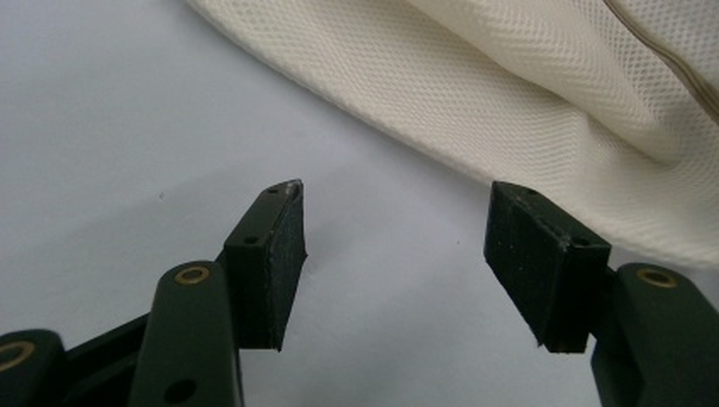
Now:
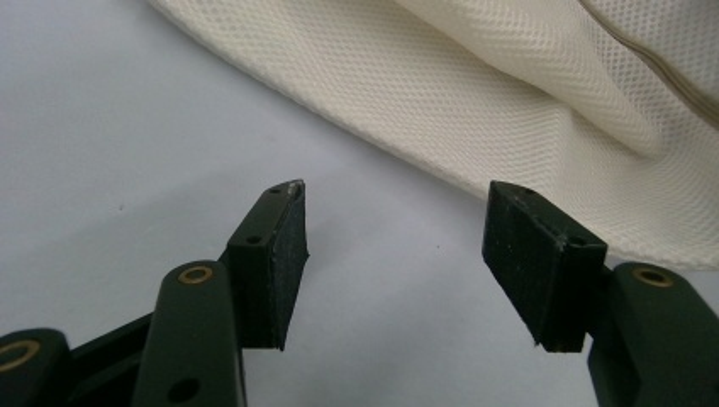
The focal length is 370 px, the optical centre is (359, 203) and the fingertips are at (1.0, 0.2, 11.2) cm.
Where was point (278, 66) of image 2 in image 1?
[309, 65]
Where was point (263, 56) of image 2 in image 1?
[295, 56]
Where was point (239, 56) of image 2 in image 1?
[272, 55]
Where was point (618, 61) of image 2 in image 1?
[640, 66]
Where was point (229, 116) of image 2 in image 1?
[260, 113]
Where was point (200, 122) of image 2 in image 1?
[231, 119]
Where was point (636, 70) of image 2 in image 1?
[659, 75]
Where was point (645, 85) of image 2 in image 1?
[666, 91]
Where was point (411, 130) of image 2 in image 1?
[436, 128]
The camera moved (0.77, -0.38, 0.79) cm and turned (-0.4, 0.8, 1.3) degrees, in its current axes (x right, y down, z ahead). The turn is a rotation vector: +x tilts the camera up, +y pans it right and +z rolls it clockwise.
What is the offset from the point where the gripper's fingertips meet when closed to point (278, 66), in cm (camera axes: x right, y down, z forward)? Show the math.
Same point in image 1: (309, 65)
Lens distortion: small
With the camera's turn undone = (309, 65) rotated by (0.4, -0.8, -1.3) degrees = (300, 63)
Disparity in x = 300 - 278 = 22 px
Pixels from centre = 300 - 359 = -59 px
Depth = (focal length * move right - pixels from centre * move ahead) / disparity = (370 * 0.77 - (-59) * 0.79) / 22 = (284.9 - (-46.61)) / 22 = 331.51 / 22 = 15.1 cm
Right of the camera = (x - centre x) * depth / focal length = (278 - 359) * 15.1 / 370 = -3.3 cm
Down from the camera = (y - centre y) * depth / focal length = (66 - 203) * 15.1 / 370 = -5.6 cm
From the fingertips = (right, down, depth) - fingertips = (-3.3, -5.6, 15.1) - (1.0, 0.2, 11.2) = (-4.3, -5.8, 3.9) cm
Is that point where the fingertips would close? no
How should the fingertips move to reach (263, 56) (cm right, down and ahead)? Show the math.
Same point in image 1: (295, 56)
Lens distortion: small
With the camera's turn undone = (295, 56) rotated by (0.4, -0.8, -1.3) degrees = (286, 54)
Disparity in x = 286 - 263 = 23 px
Pixels from centre = 286 - 359 = -73 px
Depth = (focal length * move right - pixels from centre * move ahead) / disparity = (370 * 0.77 - (-73) * 0.79) / 23 = (284.9 - (-57.67)) / 23 = 342.57 / 23 = 14.9 cm
Right of the camera = (x - centre x) * depth / focal length = (263 - 359) * 14.9 / 370 = -3.9 cm
Down from the camera = (y - centre y) * depth / focal length = (56 - 203) * 14.9 / 370 = -5.9 cm
From the fingertips = (right, down, depth) - fingertips = (-3.9, -5.9, 14.9) - (1.0, 0.2, 11.2) = (-4.9, -6.1, 3.7) cm
Is that point where the fingertips would close? no
